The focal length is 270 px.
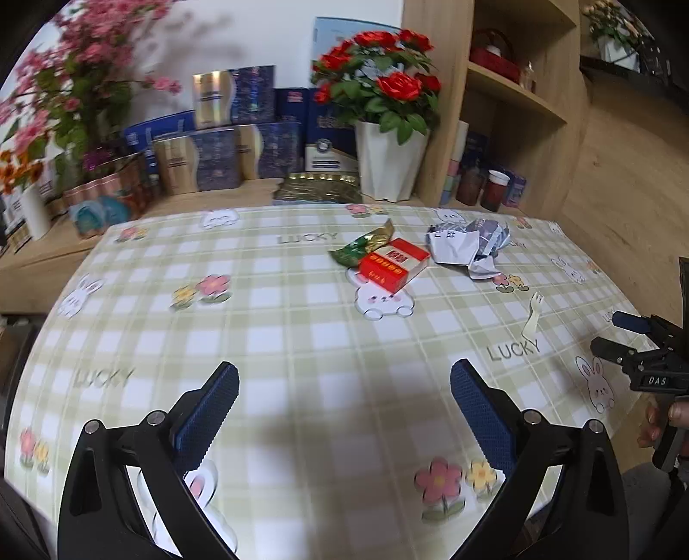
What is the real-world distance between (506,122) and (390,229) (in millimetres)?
812

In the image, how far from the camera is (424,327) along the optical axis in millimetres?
282

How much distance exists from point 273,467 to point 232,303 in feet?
0.604

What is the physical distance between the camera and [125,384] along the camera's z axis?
0.597 ft

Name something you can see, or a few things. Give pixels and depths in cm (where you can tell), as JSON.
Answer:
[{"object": "pink flower arrangement", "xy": [56, 108]}, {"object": "checked tablecloth", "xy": [302, 336], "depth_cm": 25.9}, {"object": "green-gold wrapper", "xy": [364, 246], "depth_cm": 34.9}, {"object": "pale plastic fork", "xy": [532, 317], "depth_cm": 30.4}, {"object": "red carton", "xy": [394, 264], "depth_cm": 32.5}]

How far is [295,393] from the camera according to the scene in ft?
0.695

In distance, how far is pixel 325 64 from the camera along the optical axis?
38.5 cm

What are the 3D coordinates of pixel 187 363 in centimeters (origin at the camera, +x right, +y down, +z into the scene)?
(-14.9, 7.4, 21.7)

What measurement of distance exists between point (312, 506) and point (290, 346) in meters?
0.149

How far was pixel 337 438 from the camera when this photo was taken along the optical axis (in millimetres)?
184

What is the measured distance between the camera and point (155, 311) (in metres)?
0.258

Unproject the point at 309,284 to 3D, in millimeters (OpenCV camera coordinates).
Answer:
(-40, -3, 321)

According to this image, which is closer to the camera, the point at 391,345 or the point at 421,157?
the point at 391,345

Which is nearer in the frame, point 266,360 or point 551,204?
point 266,360

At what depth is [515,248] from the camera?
0.458 meters

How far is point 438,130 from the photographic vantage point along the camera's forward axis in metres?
0.506

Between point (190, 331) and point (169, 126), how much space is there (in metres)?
0.692

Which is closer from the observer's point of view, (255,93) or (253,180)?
(255,93)
